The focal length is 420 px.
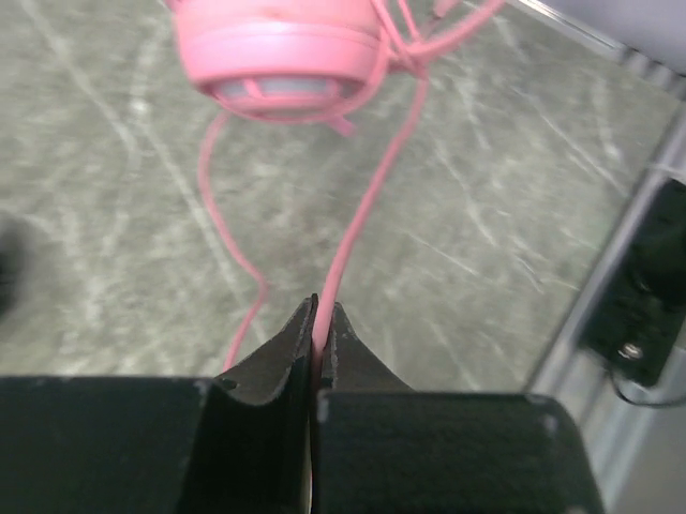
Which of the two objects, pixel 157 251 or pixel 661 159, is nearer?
pixel 157 251

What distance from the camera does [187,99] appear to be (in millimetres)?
413

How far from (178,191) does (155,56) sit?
0.162 meters

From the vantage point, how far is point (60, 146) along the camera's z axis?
0.388 metres

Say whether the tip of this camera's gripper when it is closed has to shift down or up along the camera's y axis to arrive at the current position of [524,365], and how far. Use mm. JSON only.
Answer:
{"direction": "down", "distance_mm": 70}

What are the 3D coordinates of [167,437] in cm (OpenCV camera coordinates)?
(-1.4, 1.4, 3.3)

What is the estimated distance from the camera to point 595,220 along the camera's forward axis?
39.3cm

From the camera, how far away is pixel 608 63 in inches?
18.12

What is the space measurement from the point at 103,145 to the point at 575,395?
0.471 meters

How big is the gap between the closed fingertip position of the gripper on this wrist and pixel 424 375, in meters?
0.215

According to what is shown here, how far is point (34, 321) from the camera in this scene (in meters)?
0.335

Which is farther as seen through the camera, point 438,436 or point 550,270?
point 550,270

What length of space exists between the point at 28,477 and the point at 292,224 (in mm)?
348

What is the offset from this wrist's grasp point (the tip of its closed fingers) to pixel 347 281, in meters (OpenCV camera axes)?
(0.011, 0.001, 0.210)

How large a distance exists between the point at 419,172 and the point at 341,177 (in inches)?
2.94

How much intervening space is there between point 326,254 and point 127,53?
0.988ft

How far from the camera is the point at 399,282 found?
0.362m

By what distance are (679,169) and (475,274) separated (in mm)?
248

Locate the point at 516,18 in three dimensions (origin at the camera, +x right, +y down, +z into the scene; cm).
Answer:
(20.0, -27.6, 47.5)

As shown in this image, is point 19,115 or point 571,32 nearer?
point 19,115

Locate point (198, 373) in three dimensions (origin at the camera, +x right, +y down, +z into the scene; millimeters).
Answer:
(-112, 89, 328)

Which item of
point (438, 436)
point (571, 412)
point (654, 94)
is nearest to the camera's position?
point (438, 436)

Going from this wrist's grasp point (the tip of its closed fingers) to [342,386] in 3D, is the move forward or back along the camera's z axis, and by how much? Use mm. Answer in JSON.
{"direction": "back", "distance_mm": 70}

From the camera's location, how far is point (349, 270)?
36.3 centimetres

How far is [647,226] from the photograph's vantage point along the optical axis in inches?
15.03

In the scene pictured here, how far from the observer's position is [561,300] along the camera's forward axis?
1.198ft

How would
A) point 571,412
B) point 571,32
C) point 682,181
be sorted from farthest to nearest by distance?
point 571,32 > point 682,181 > point 571,412
